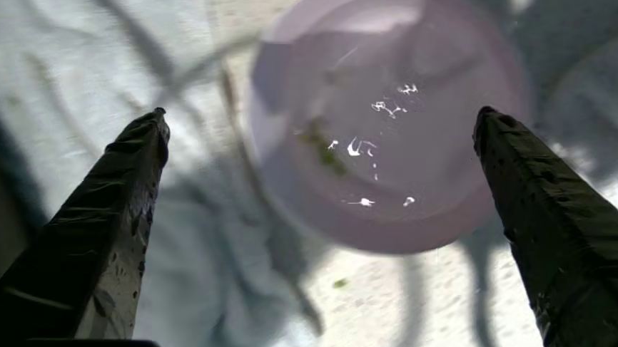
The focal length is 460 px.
- Estimate how far from the lens the pink bowl at pixel (x=389, y=112) is. Use m.
- 0.235 m
- Depth of the spot at (x=408, y=137) from the viewer in m?
- 0.236 m
- Which would the camera see as farther away: the spot at (x=423, y=161) or the spot at (x=23, y=54)?
- The spot at (x=23, y=54)
- Find the distance between the spot at (x=423, y=161) and the pink bowl at pixel (x=389, y=112). Use m.
- 0.030 m
- How far away from the viewer does the spot at (x=338, y=162) sit in m?
- 0.248 m
- What is the Euclidean distance between the spot at (x=180, y=27) and the spot at (x=50, y=70) in m?
- 0.084 m
